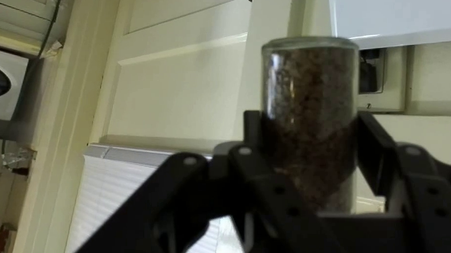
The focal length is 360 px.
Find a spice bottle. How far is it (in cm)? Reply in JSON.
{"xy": [311, 88], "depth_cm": 14.7}
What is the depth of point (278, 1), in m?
0.547
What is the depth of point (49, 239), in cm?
115.6
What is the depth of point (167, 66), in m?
1.013
